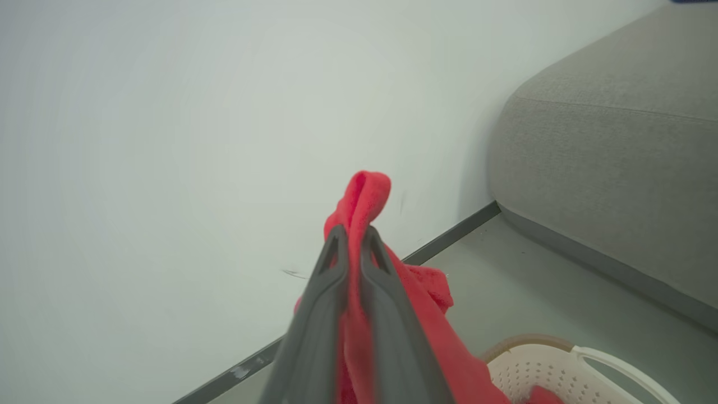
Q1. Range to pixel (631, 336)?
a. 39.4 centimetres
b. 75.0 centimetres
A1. a. 39.4 centimetres

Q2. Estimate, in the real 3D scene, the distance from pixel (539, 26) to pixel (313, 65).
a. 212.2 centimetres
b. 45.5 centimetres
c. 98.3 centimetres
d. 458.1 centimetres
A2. b. 45.5 centimetres

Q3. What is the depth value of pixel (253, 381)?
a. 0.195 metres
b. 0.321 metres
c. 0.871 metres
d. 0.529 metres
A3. d. 0.529 metres

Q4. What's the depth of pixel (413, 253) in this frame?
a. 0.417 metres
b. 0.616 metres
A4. b. 0.616 metres

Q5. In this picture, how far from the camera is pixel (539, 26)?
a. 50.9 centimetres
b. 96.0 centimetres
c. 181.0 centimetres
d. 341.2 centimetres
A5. a. 50.9 centimetres

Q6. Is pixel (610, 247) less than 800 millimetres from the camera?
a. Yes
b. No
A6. a. Yes

